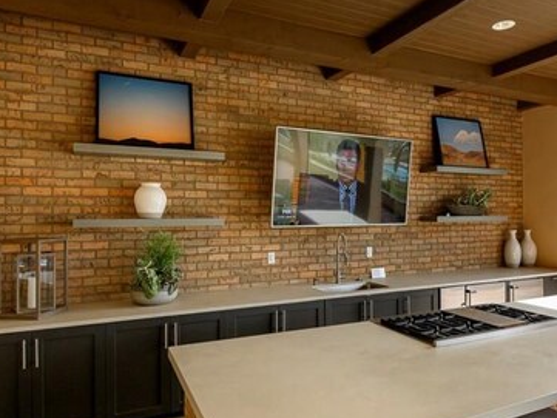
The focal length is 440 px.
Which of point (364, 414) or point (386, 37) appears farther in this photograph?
point (386, 37)

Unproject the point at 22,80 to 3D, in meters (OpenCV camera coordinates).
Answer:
(-1.84, -0.92, 3.43)

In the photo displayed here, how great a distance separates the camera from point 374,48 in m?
3.73

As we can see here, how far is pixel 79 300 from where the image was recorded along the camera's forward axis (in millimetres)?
3546

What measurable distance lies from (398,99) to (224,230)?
2437 mm

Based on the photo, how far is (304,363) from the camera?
189 cm

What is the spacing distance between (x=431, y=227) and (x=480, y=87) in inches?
63.0

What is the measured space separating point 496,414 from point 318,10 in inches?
113

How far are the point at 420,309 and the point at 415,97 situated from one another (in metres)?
2.38

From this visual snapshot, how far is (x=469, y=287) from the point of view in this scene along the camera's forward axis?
428 cm

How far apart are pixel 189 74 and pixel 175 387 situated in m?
2.53

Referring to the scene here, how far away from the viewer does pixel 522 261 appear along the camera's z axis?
532 centimetres

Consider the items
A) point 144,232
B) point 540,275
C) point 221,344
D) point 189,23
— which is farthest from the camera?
point 540,275

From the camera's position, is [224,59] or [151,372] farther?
[224,59]

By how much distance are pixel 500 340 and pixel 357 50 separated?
2.59 meters

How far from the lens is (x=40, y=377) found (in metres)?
2.93

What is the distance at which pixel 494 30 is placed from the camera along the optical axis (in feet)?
11.6

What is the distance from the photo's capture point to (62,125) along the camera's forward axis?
3531 millimetres

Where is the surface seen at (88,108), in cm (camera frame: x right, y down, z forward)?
(-145, -77, 360)

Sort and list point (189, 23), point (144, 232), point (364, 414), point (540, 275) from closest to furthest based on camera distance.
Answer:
point (364, 414)
point (189, 23)
point (144, 232)
point (540, 275)

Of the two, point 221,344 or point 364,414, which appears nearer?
point 364,414

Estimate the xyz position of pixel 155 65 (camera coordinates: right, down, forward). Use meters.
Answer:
(-1.00, -1.17, 3.80)

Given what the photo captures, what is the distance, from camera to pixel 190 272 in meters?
3.91
